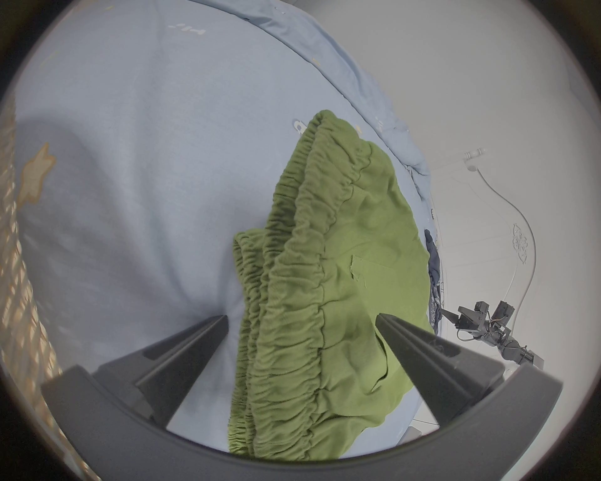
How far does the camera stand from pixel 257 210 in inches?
4.03

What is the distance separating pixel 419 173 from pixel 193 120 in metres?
0.91

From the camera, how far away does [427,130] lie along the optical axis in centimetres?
113.1

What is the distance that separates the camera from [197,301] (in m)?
0.07

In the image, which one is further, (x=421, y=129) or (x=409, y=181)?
(x=421, y=129)

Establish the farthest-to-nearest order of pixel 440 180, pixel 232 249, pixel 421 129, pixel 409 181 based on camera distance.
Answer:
pixel 421 129 > pixel 440 180 > pixel 409 181 > pixel 232 249

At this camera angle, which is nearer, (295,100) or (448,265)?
(295,100)

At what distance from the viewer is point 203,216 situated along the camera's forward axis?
79 mm

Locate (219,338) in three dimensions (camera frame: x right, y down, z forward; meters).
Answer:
(-0.042, 0.051, 0.070)

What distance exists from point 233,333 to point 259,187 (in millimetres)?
92

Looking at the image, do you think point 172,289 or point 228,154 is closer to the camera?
point 172,289

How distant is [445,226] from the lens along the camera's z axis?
2.805 feet

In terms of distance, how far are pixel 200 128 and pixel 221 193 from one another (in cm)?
5.1

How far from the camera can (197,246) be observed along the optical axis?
0.244 ft

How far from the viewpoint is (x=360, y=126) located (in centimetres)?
30.0

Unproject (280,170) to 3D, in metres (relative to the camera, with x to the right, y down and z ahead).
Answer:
(-0.016, -0.055, 0.122)

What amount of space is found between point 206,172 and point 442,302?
1.17 m

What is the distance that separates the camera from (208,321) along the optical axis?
0.07 meters

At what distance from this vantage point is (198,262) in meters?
0.07

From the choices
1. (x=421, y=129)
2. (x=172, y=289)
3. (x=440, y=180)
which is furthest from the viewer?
(x=421, y=129)

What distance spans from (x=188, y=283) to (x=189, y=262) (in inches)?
0.41

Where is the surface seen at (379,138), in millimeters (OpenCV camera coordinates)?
(228, -294, 391)

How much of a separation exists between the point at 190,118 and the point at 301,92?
0.567 ft
